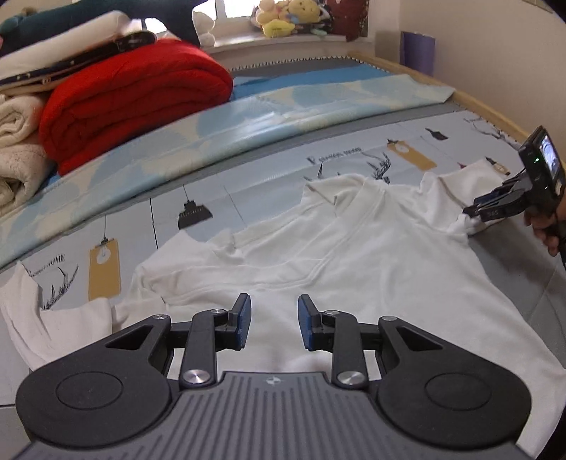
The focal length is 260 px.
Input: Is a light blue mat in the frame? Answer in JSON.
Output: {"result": true}
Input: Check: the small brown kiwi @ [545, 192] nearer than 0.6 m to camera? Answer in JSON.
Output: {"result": null}
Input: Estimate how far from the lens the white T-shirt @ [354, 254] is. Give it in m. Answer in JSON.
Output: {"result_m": 0.324}
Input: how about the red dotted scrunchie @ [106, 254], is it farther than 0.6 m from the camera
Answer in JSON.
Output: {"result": null}
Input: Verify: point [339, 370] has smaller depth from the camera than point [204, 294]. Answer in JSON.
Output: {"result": true}
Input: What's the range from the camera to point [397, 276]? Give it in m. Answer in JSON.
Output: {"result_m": 0.295}
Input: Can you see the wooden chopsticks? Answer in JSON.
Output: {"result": false}
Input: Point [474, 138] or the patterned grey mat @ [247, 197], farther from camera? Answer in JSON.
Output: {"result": "point [474, 138]"}
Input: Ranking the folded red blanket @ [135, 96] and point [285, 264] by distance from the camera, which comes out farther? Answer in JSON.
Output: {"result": "folded red blanket @ [135, 96]"}
